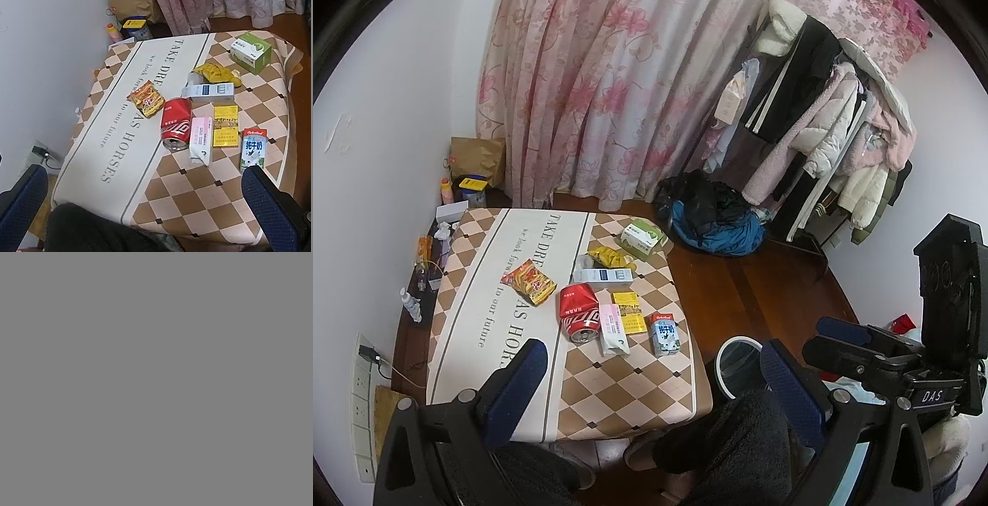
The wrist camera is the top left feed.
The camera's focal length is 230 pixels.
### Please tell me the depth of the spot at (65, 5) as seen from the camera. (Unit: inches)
39.4 inches

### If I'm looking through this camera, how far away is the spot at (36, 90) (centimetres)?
92.3 centimetres

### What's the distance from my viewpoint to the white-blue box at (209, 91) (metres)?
0.538 metres

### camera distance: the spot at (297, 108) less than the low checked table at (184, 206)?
No

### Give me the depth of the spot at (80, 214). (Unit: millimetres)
499 millimetres

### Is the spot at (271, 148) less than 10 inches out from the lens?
No

